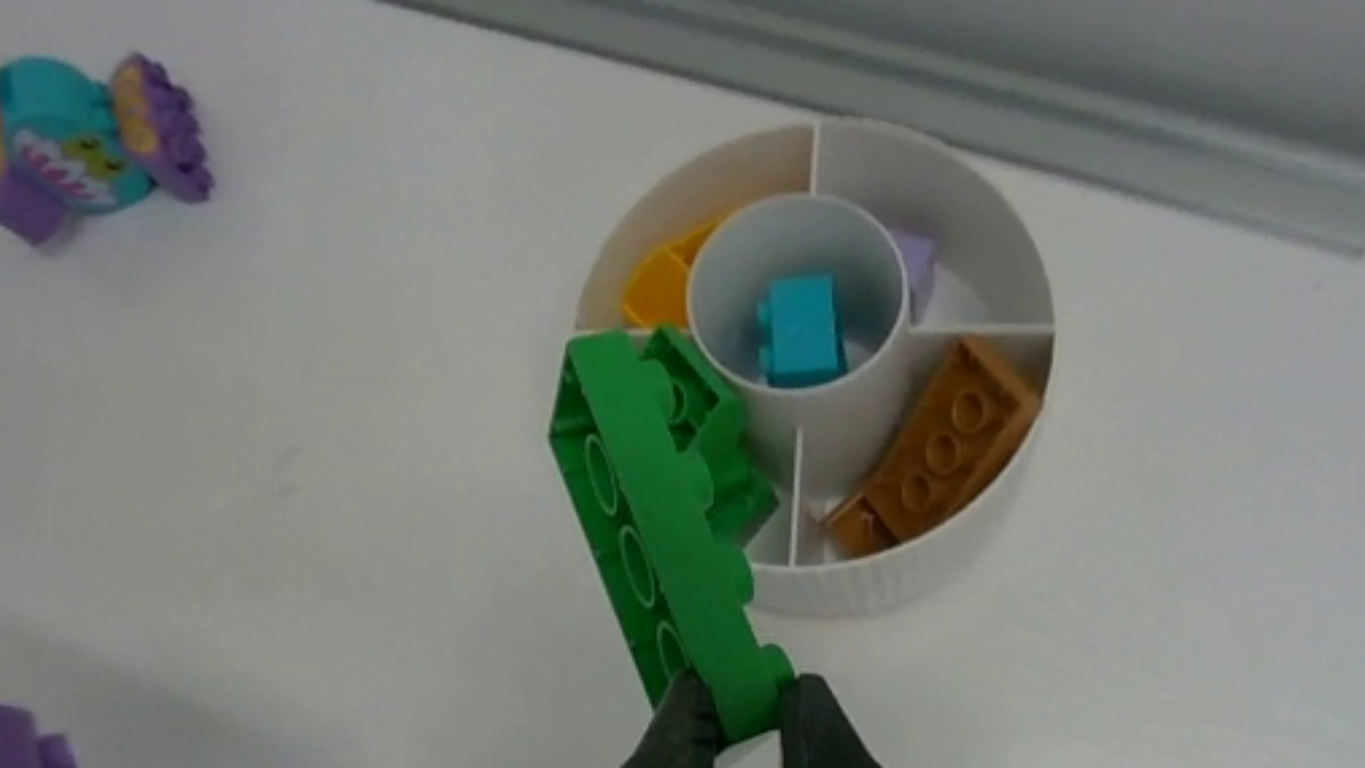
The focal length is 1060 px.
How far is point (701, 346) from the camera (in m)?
0.291
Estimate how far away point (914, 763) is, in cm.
36.8
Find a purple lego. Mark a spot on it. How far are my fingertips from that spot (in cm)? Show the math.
Where the fingertips would meet: pixel (750, 702), depth ≈ 14.9 cm
Purple lego: pixel (154, 109), depth ≈ 46.1 cm
Forward = object depth - fingertip depth = 46.1 - 14.9 = 31.2 cm
Right of the fingertips ≈ -26.7 cm
Down from the fingertips ≈ -21.1 cm
Straight-line distance = sqrt(forward^2 + right^2 + down^2) = sqrt(31.2^2 + (-26.7)^2 + (-21.1)^2) = 46.2 cm
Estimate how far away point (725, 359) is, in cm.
32.1
